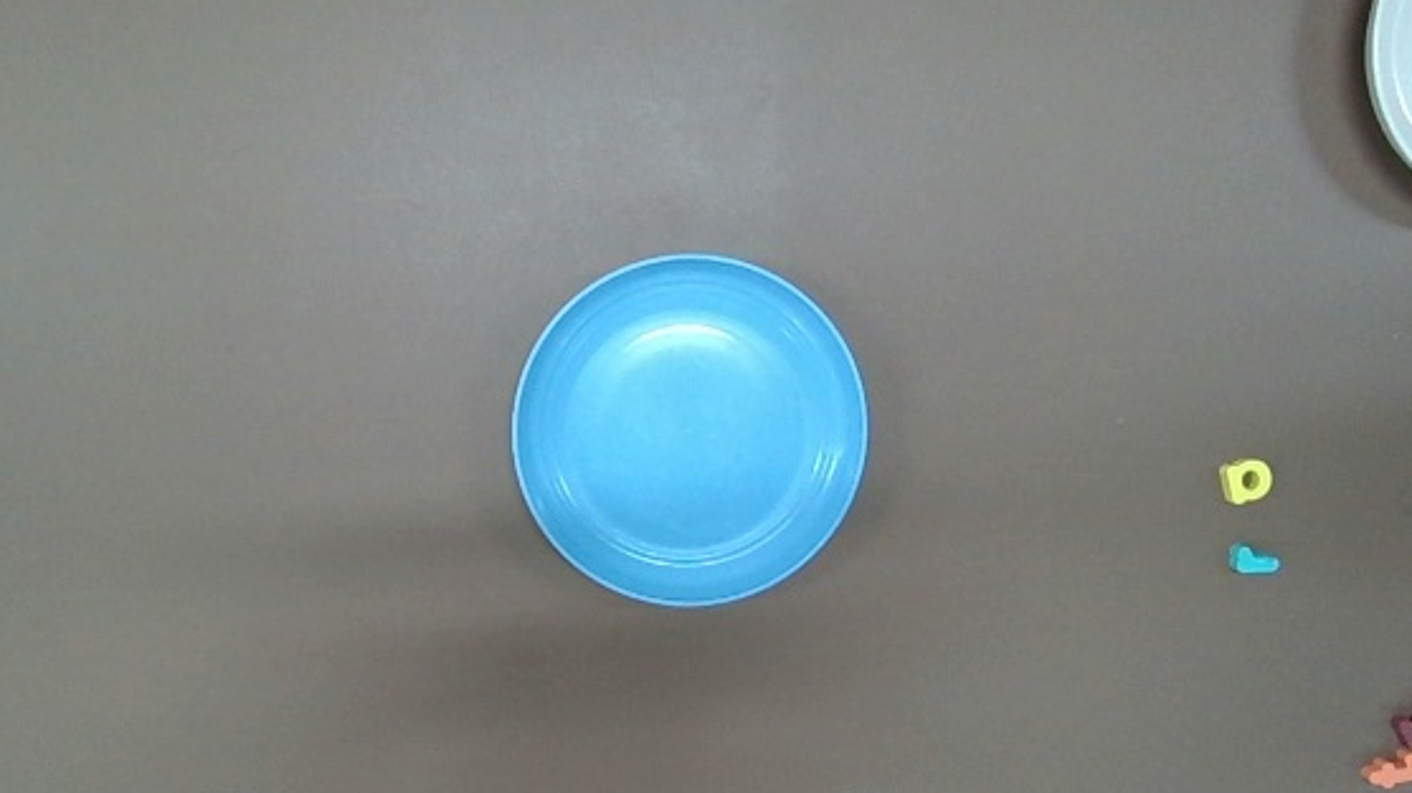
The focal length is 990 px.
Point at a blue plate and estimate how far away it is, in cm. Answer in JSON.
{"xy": [688, 421], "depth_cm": 56.6}
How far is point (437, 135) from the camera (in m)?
0.547
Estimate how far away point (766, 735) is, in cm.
59.5
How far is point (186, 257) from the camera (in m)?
0.555
